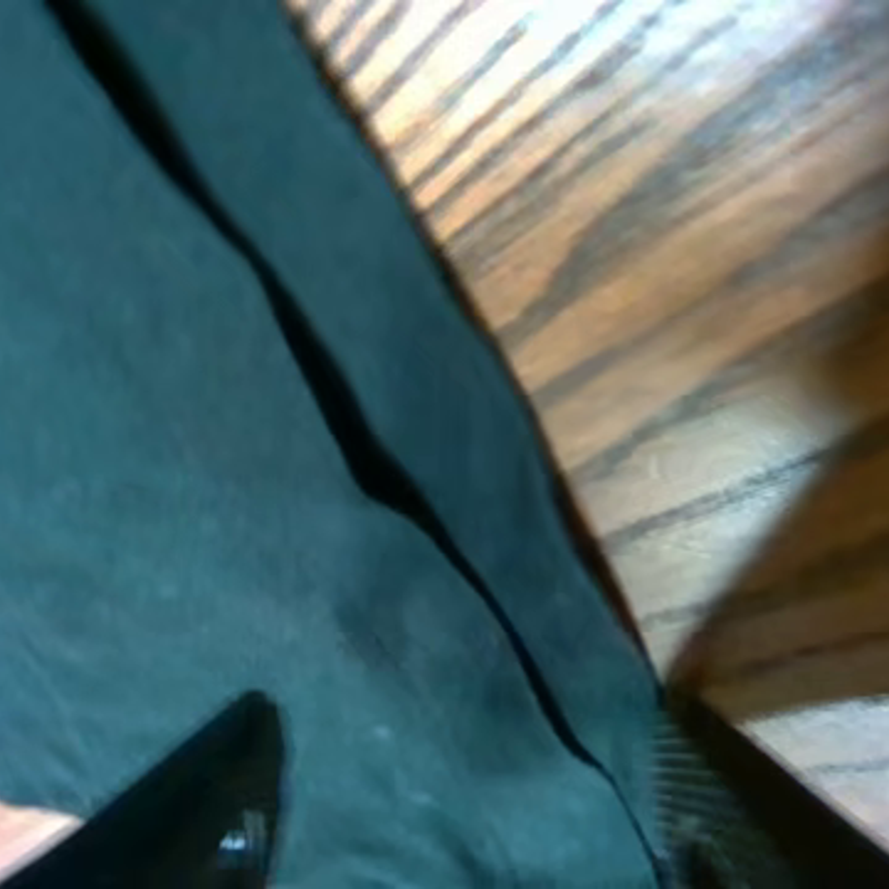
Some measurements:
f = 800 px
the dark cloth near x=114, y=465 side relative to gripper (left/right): Left
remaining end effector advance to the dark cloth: 3 centimeters
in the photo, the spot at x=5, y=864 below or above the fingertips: Below
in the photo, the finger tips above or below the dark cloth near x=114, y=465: Below
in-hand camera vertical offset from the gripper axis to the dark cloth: Up 2 centimeters
